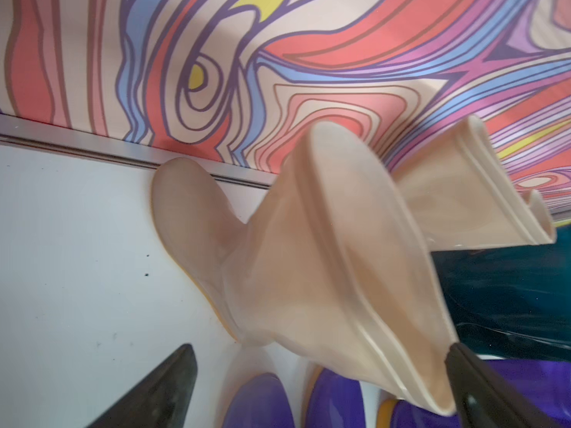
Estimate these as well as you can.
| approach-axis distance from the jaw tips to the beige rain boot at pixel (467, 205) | 19.0cm |
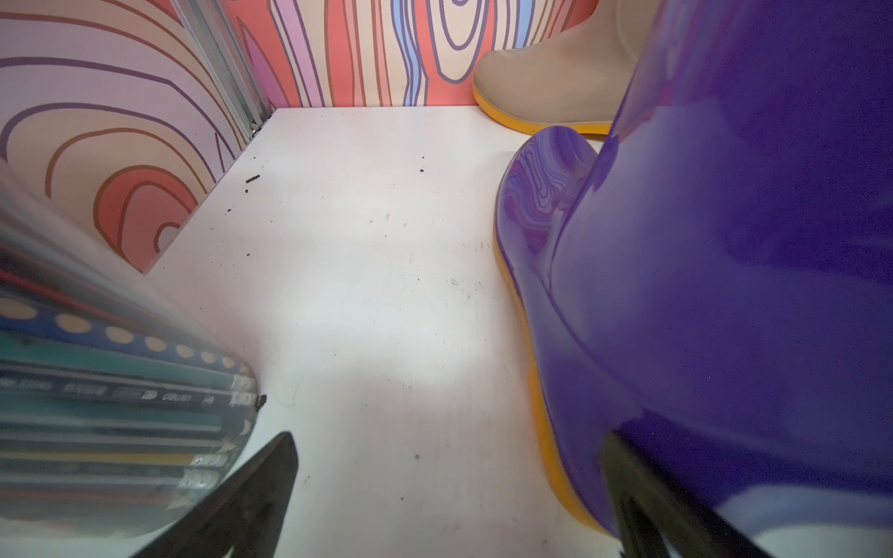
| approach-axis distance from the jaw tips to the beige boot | 27.2cm |
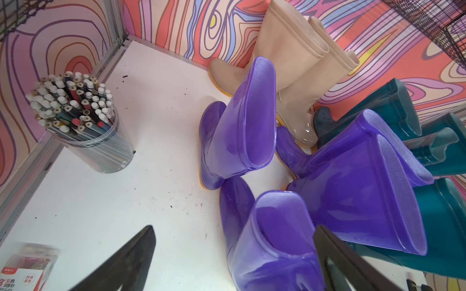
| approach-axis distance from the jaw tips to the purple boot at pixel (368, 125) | 22.1cm |
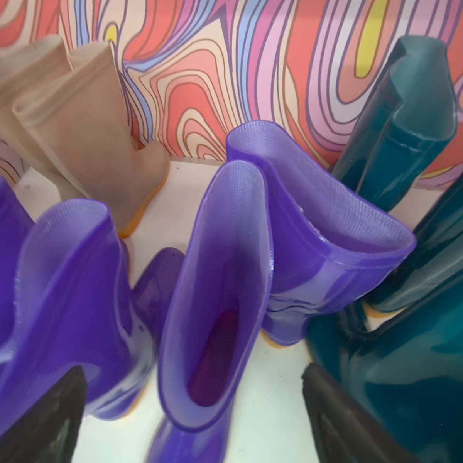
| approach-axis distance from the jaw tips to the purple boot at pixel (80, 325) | 7.8cm |
